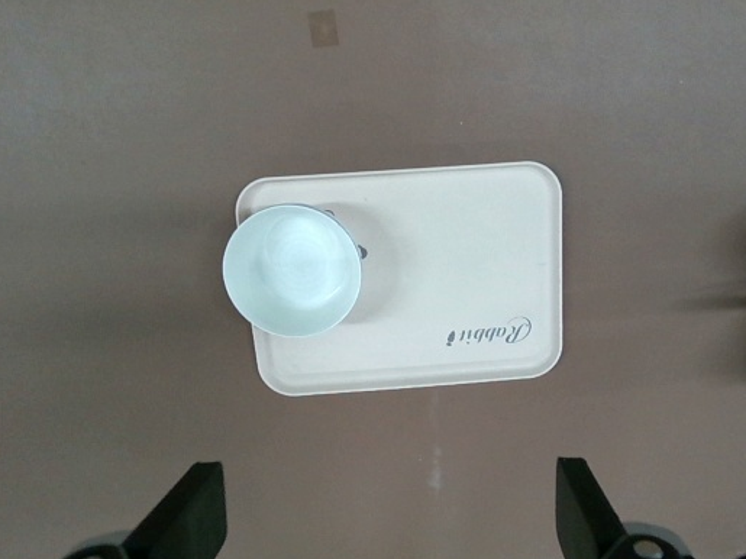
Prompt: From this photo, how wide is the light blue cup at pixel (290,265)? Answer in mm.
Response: I'd estimate 117 mm.

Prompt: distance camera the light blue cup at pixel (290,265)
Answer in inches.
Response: I'd say 20.6 in.

